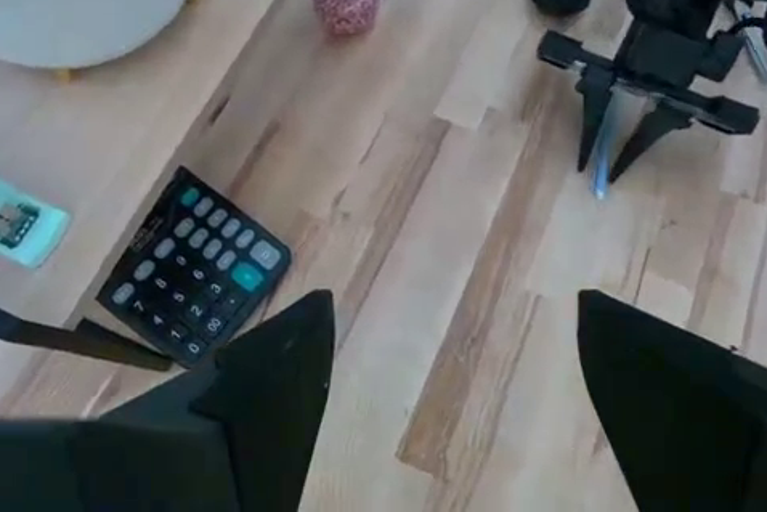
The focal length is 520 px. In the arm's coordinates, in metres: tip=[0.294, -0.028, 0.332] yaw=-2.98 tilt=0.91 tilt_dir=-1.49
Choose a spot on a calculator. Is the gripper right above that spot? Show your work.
Calculator: at (196, 270)
Spot straight below the gripper: (383, 482)
Gap right in the image ≈ -0.153 m
Gap up in the image ≈ 0.147 m
Image right, in the arm's axes = (cos(yaw), sin(yaw)) = (cos(-2.98), sin(-2.98)) = (-0.987, -0.161)
Image up, in the arm's axes = (-sin(yaw), cos(yaw)) = (0.161, -0.987)
Move = gap right × image right + gap up × image up = -0.153 × (-0.987, -0.161) + 0.147 × (0.161, -0.987) = (0.175, -0.120) m
Target = tip + move = (0.294, -0.028) + (0.175, -0.120) = (0.469, -0.148) m
Length of the move = √(0.175² + (-0.120)²) = 0.212 m
Lined up (within 0.02 m)? 0.212 ≥ 0.02, so no
